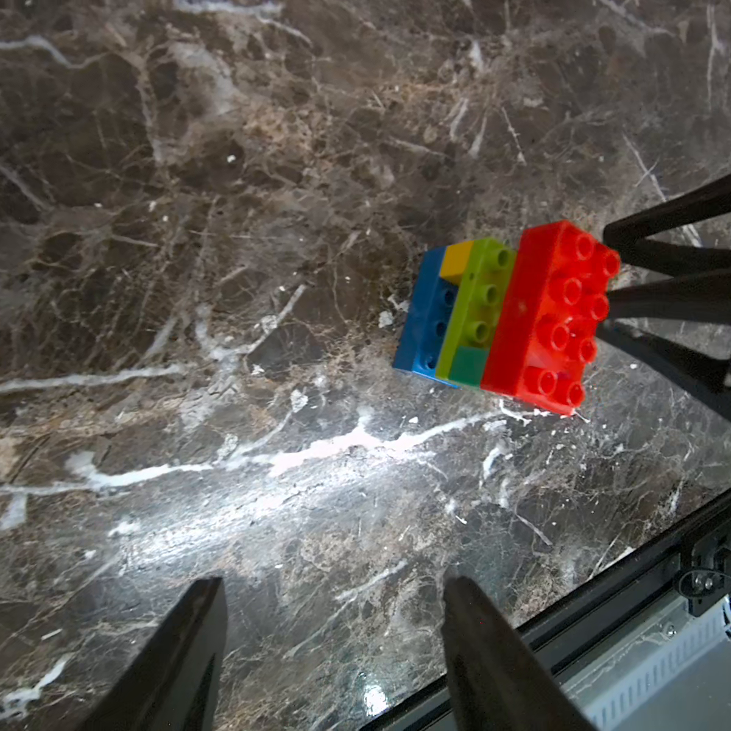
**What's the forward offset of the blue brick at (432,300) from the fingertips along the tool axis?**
0.139 m ahead.

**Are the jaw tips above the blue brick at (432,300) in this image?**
No.

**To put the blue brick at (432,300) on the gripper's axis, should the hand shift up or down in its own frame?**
Shift up.

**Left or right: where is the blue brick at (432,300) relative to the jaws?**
Going by the photo, right.

